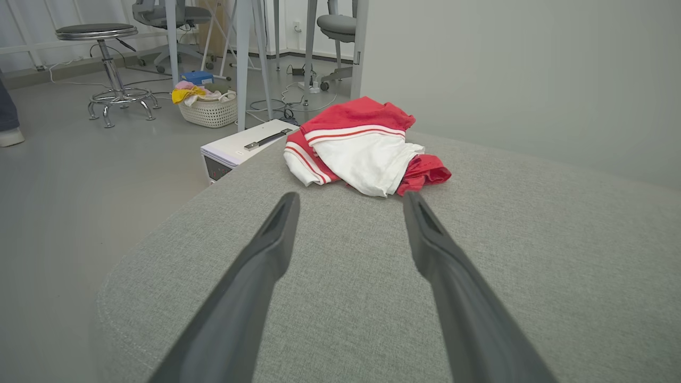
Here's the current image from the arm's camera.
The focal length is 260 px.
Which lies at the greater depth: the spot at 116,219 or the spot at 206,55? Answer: the spot at 206,55
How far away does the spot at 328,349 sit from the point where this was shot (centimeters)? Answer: about 19.2 cm
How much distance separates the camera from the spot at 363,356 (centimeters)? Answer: about 18.7 cm
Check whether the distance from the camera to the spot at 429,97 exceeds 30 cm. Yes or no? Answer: yes
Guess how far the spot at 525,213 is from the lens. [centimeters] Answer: about 30.0 cm
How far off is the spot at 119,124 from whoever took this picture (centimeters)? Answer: about 140.7 cm
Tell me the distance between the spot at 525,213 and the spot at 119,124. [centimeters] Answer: about 185.2 cm
